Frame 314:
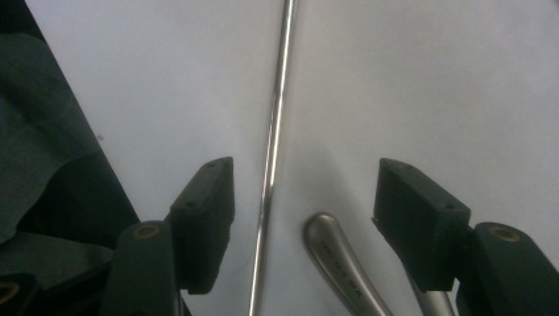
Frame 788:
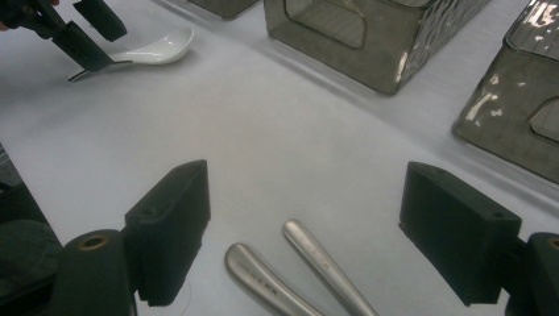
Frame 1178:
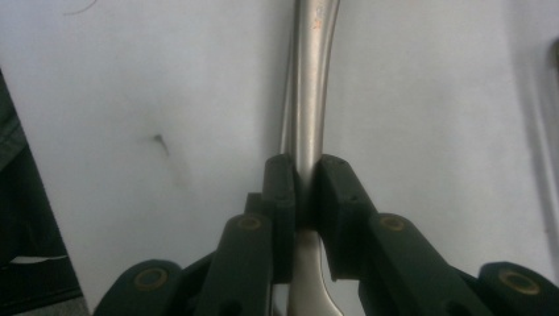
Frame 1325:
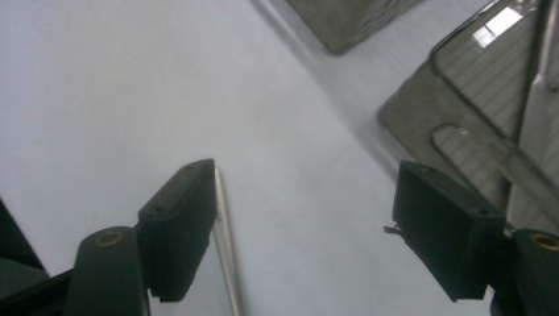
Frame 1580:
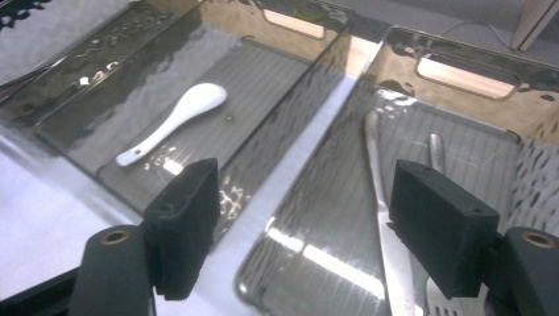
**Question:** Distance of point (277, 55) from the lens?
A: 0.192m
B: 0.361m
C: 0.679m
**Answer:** B

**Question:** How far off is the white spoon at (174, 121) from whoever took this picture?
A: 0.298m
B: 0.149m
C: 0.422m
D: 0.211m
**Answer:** A

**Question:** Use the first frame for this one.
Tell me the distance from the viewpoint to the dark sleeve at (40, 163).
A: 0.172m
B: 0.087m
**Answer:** A

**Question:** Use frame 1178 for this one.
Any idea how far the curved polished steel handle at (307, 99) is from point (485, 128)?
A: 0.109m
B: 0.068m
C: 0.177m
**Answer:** A

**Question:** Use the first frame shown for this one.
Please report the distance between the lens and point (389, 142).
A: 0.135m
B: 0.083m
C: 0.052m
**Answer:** A

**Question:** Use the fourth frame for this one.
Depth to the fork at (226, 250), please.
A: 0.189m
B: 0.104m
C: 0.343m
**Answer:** A

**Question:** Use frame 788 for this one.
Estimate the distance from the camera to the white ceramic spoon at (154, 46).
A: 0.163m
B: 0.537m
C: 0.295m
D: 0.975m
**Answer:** C

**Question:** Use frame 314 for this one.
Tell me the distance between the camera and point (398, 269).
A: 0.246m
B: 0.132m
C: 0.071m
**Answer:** B

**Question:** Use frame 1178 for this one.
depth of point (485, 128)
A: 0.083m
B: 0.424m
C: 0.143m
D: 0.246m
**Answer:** C

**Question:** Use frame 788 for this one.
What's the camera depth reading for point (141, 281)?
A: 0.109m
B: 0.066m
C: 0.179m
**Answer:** B

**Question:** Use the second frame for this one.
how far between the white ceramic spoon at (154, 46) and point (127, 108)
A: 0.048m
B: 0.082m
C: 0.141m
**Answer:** B

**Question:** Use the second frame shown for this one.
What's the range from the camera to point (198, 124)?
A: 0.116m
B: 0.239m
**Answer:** B

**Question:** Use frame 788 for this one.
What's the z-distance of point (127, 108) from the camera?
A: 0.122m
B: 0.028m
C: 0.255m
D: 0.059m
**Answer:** C

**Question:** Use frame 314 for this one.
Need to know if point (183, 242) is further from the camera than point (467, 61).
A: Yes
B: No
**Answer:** B

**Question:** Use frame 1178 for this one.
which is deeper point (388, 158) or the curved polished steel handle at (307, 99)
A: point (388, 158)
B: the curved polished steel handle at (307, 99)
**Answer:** A

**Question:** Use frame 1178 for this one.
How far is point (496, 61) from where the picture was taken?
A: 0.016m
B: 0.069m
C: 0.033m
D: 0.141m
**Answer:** D

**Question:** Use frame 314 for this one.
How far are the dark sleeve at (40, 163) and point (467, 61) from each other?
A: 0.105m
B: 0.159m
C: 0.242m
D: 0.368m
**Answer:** C

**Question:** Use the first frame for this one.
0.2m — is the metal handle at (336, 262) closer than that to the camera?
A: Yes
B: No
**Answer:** A

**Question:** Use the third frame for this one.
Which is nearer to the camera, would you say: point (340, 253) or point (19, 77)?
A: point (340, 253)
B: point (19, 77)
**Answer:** A

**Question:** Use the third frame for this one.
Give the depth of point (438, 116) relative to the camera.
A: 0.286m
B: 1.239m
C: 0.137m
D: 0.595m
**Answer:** C

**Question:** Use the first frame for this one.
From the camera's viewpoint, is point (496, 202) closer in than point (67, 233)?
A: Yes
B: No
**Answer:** A

